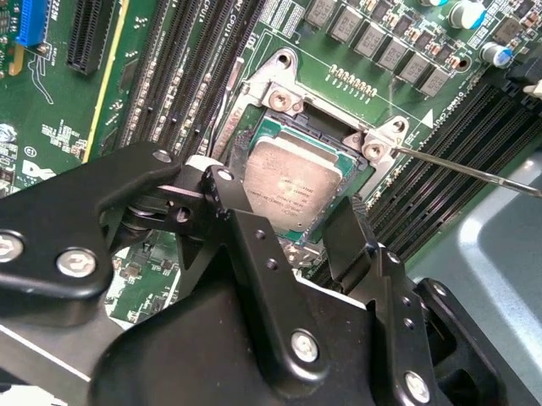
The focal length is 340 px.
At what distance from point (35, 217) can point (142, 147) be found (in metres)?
0.046

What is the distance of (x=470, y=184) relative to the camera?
0.159 metres

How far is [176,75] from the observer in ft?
0.426

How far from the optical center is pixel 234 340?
0.066 metres

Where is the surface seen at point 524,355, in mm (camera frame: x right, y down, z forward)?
(95, 58, 124)

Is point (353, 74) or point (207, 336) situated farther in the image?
point (353, 74)

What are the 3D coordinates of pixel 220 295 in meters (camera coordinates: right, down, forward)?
(-0.011, 0.021, 0.074)

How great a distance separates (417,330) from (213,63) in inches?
4.44

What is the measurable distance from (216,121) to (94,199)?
7.4cm

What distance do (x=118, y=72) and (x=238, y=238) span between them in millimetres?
69

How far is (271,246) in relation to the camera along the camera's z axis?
85 millimetres

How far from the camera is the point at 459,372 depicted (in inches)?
3.72

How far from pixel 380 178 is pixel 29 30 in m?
0.149

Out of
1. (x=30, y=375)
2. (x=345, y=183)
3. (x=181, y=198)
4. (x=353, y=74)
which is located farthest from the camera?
(x=345, y=183)

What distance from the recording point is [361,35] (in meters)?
0.118

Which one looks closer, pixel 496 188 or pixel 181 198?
pixel 181 198

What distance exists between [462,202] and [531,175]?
1.20 inches

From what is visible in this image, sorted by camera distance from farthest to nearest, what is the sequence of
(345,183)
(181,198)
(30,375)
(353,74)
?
(345,183), (353,74), (181,198), (30,375)

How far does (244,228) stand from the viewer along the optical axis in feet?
0.283

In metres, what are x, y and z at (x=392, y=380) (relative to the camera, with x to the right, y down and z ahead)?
(0.025, 0.036, 0.068)

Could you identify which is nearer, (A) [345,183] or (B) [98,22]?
(B) [98,22]

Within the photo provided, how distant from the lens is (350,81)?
133mm

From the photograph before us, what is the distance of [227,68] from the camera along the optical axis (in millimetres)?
129
